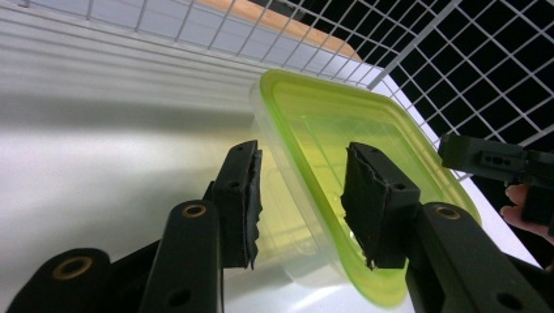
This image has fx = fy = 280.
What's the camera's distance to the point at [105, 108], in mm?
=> 134 mm
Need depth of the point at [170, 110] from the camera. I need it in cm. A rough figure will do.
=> 16 cm
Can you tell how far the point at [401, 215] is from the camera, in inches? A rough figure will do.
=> 3 in
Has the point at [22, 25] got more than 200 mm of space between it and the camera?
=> No
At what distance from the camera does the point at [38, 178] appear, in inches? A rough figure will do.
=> 4 in
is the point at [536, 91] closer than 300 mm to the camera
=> No
